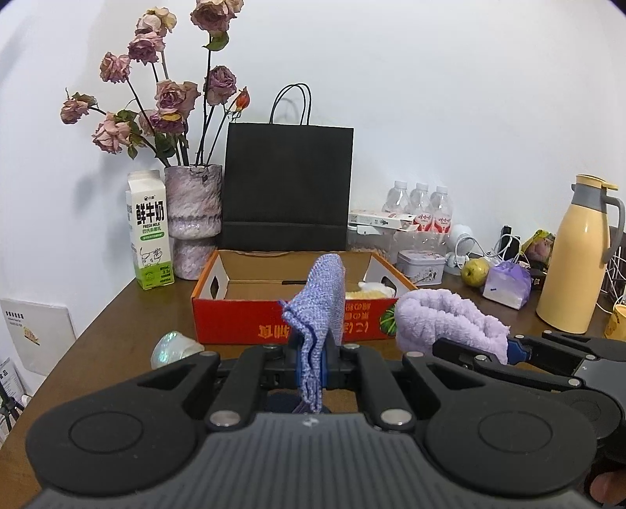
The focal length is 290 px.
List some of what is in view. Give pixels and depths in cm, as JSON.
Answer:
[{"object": "limp woven lilac pouch", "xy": [319, 309], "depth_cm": 12.6}]

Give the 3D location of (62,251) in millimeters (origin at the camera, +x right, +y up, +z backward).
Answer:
(-727, 28, -622)

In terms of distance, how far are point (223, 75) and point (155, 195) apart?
25.5cm

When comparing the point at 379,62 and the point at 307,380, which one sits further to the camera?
the point at 379,62

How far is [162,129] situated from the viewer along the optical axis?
0.422 meters

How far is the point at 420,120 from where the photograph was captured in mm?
654

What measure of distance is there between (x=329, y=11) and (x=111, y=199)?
73.2 cm

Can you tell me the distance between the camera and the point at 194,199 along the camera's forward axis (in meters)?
0.527

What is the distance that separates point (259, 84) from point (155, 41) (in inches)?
11.99

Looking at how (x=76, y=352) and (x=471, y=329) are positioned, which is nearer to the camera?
(x=471, y=329)

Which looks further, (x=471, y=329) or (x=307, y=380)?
(x=471, y=329)

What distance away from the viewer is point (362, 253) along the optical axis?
609mm

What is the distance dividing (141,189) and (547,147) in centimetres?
120.9

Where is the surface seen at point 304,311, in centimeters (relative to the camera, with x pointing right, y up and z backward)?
(-0.3, -2.1, -12.3)

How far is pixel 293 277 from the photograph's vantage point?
0.602 m

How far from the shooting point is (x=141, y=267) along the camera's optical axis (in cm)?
50.7

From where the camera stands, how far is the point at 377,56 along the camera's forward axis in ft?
1.932

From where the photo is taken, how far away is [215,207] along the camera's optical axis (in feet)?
1.847
